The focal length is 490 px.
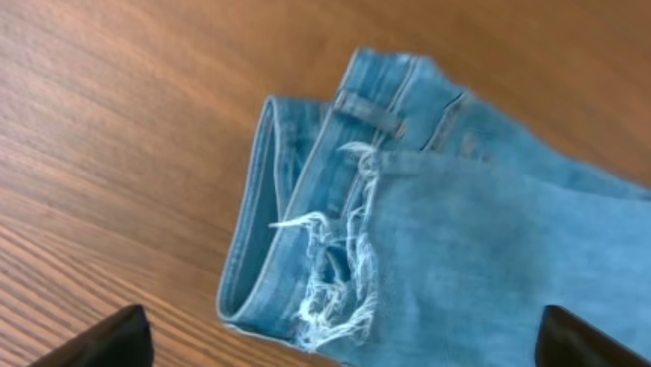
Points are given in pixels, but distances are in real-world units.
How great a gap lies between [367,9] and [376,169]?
151mm

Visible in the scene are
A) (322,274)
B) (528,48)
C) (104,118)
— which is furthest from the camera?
(528,48)

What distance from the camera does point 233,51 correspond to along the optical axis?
0.349 metres

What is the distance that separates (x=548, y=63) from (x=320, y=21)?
221 millimetres

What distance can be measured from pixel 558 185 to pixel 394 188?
0.186m

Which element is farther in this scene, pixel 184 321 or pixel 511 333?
pixel 511 333

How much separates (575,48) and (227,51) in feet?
1.074

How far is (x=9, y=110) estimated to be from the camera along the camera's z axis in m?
0.304

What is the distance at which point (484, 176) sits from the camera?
0.357 m

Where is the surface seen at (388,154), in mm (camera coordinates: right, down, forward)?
(41, -19, 310)

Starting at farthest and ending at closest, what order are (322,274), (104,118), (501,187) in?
1. (501,187)
2. (104,118)
3. (322,274)

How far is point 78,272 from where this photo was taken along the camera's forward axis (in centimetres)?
31.0

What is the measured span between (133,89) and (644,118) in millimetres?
471

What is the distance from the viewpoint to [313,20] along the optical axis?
370 millimetres

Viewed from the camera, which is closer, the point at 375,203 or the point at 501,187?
the point at 375,203

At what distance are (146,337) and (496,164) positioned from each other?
320 mm

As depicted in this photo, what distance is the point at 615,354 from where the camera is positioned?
0.071 metres

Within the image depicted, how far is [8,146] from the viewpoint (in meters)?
0.303

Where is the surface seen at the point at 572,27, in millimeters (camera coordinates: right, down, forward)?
(238, -150, 450)

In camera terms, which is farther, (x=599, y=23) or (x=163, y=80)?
(x=599, y=23)

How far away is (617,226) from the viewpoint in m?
0.433

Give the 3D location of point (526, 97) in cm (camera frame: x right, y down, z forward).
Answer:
(18.2, -7.8, 42.7)

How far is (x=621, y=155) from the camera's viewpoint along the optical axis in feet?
1.499
